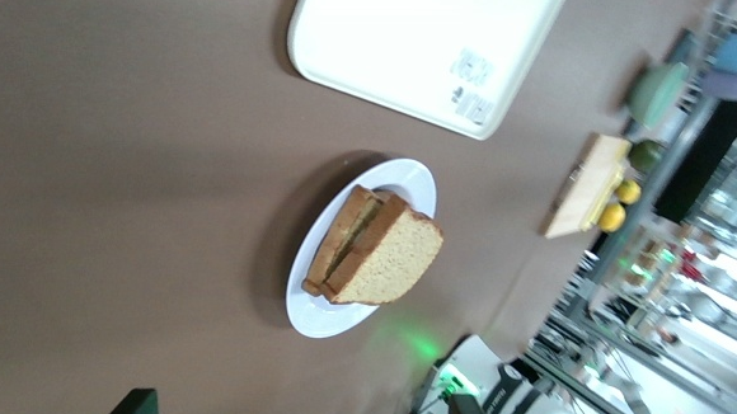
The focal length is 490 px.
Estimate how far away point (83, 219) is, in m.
0.32
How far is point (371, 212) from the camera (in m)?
0.46
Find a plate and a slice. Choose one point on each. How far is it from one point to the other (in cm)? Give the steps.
Plate: pixel (314, 318), depth ≈ 52.2 cm
Slice: pixel (399, 244), depth ≈ 47.2 cm
Gap in the image plane ≈ 11.5 cm
Depth gap = 52.2 − 47.2 = 5.0 cm
Distance = √(gap in the image plane² + depth gap²) = √(11.5² + 5.0²) = 12.5 cm
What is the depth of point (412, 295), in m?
0.75
